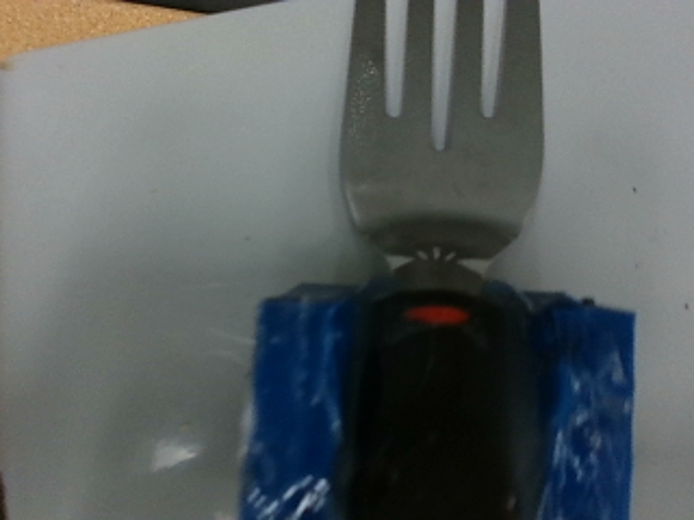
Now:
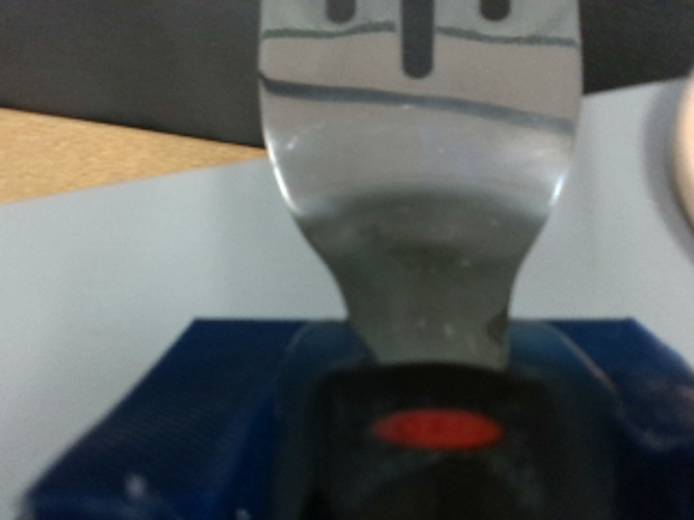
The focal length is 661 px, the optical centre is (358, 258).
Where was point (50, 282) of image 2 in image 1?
[98, 133]
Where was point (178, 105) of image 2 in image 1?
out of view
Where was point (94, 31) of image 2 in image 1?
out of view
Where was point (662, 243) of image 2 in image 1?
out of view
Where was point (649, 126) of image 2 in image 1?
out of view
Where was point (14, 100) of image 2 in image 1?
out of view
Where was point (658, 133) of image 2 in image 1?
out of view
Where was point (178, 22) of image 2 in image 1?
out of view
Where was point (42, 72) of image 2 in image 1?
out of view
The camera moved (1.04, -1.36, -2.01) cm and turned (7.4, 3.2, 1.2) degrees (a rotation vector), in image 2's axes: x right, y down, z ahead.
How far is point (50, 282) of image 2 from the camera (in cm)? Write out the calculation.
Same point in image 1: (98, 133)
Lens distortion: small
Without the rotation = (98, 133) rotated by (-7.4, -3.2, -1.2) degrees = (57, 224)
Shift in y = 224 - 282 = -58 px
Pixels from centre = 224 - 258 = -34 px
Depth = (focal length × move down - pixels from centre × move ahead) / shift = (661 × (-1.36) - (-34) × (-2.01)) / (-58) = (-898.96 - 68.34) / (-58) = -967.3 / (-58) = 16.7 cm
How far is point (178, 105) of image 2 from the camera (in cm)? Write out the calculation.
Same point in image 1: out of view, so can't triangulate
Depth by eye ≈ 45.3 cm
